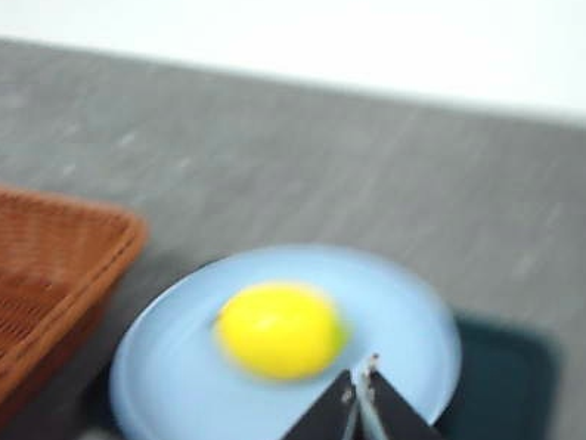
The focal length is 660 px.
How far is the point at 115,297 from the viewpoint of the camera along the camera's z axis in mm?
484

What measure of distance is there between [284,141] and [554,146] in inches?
10.60

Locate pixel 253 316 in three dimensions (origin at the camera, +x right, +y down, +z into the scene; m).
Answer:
(-0.022, 0.054, 0.374)

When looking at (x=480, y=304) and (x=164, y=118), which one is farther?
(x=164, y=118)

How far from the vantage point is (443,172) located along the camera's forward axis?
61.5 centimetres

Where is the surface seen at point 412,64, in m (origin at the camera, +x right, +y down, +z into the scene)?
(0.133, -0.173, 0.743)

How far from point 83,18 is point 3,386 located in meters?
0.645

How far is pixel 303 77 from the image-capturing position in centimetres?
80.5

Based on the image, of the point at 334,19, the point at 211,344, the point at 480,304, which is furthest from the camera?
the point at 334,19

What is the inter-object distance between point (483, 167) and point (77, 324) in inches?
15.34

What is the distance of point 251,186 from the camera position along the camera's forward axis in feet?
1.997

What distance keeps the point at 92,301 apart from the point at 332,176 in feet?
0.933

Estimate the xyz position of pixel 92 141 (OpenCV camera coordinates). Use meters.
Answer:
(-0.198, -0.077, 0.692)

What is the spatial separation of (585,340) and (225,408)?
0.781 ft

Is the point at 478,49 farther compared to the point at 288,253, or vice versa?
the point at 478,49

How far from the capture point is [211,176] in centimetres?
62.7

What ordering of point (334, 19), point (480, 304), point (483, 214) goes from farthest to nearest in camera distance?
1. point (334, 19)
2. point (483, 214)
3. point (480, 304)

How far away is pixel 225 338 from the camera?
1.256ft

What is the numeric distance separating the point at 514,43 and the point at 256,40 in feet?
0.976

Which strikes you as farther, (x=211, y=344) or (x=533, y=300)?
(x=533, y=300)

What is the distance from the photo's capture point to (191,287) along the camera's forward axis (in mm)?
443

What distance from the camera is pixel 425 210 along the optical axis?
56.4cm

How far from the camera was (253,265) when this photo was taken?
46.5 centimetres
